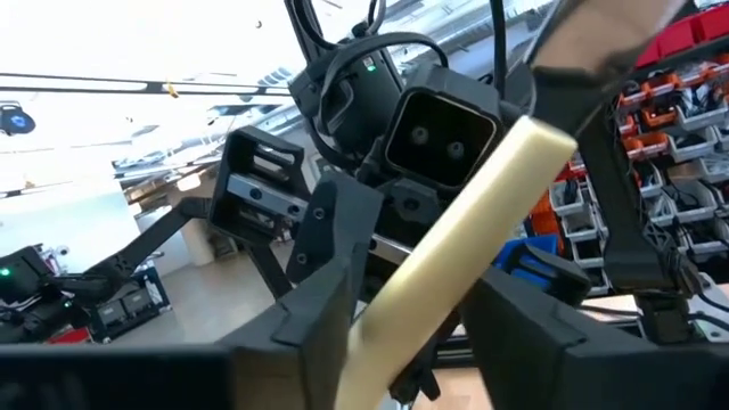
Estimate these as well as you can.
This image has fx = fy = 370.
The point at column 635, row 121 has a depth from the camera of 1773 mm.
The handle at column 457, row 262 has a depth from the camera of 86 mm.
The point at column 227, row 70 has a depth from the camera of 4314 mm.
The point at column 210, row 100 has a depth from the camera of 4642 mm.
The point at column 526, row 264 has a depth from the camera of 186 mm.
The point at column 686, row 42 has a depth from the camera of 1561 mm.
